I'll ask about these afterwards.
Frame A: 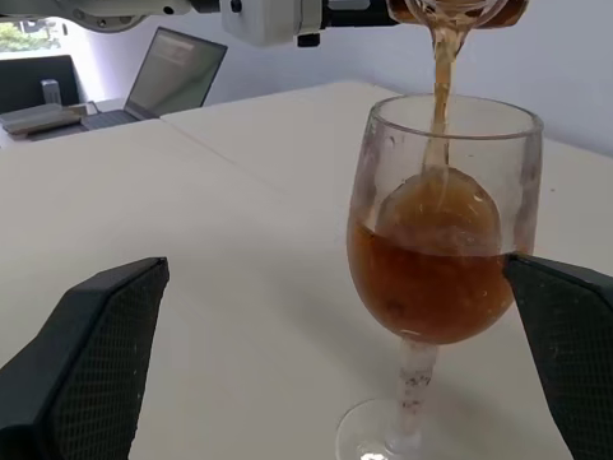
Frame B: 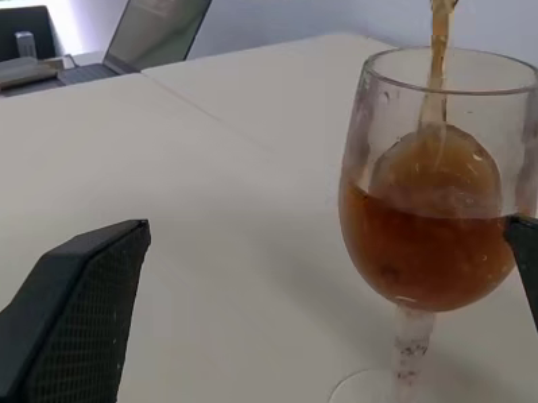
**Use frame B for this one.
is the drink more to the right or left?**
right

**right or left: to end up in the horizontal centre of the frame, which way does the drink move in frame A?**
left

